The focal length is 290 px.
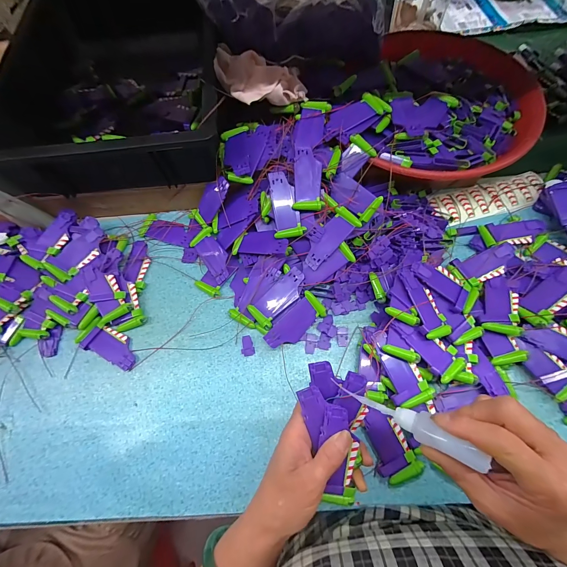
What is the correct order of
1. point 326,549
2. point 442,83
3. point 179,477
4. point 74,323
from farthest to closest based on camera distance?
point 442,83
point 74,323
point 179,477
point 326,549

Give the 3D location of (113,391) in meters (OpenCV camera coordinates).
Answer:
(-0.226, 0.144, 0.378)

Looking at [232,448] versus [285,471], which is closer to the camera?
[285,471]

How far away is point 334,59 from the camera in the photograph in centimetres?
43.1

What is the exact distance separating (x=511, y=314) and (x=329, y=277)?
0.761 feet

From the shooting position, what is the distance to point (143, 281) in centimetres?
42.7

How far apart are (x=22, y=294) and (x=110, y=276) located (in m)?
0.12

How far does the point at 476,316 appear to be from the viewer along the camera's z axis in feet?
1.20

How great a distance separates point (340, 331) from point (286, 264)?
0.12m

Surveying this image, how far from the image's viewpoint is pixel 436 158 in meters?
0.38

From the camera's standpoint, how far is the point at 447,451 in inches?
8.11

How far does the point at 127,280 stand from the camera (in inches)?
16.54

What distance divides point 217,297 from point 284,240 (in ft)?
0.43

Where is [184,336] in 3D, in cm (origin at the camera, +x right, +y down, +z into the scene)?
(-14.0, 7.5, 40.1)

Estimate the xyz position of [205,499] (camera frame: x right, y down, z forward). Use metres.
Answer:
(-0.090, 0.250, 0.330)

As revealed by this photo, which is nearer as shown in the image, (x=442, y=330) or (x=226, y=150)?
(x=442, y=330)

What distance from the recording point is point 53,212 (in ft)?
1.49

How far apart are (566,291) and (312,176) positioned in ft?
1.15

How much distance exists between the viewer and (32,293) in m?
0.41

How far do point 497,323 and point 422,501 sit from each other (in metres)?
0.23

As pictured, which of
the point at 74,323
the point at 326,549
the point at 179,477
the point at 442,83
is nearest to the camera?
the point at 326,549

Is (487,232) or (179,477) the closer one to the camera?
(179,477)

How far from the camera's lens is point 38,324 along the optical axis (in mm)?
398
